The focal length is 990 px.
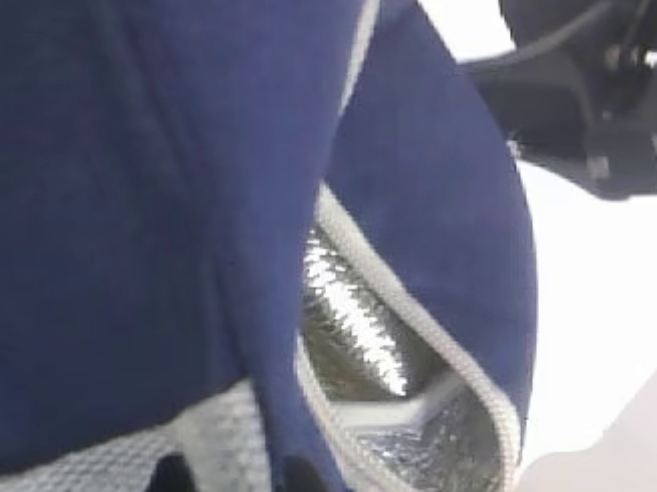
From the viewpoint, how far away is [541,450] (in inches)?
20.41

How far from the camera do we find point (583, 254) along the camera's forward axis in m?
0.56

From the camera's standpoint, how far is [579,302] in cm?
55.1

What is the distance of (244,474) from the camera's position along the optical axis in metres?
0.10

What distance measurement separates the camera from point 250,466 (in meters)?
0.10

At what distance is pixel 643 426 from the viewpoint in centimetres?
118.0
